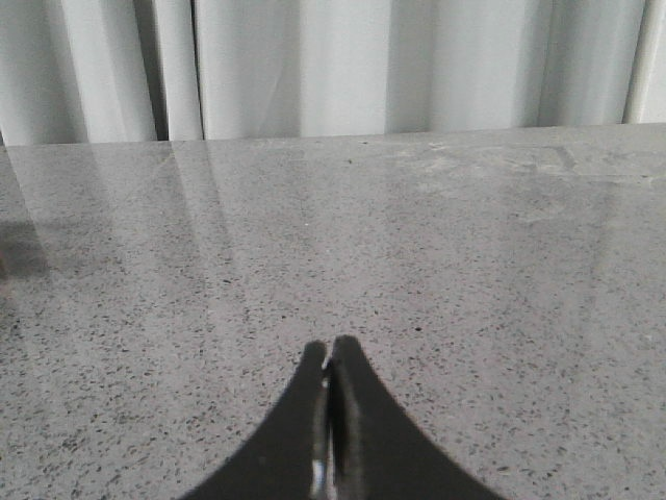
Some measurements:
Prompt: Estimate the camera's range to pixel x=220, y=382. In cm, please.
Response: 24.1 cm

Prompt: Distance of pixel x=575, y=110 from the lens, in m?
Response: 0.653 m

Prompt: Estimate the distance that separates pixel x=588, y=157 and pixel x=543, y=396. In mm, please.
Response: 381 mm

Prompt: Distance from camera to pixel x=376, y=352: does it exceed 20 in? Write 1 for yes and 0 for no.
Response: 0

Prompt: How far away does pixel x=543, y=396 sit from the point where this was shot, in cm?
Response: 22.6 cm

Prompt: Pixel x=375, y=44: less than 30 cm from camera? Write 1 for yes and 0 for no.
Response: 0

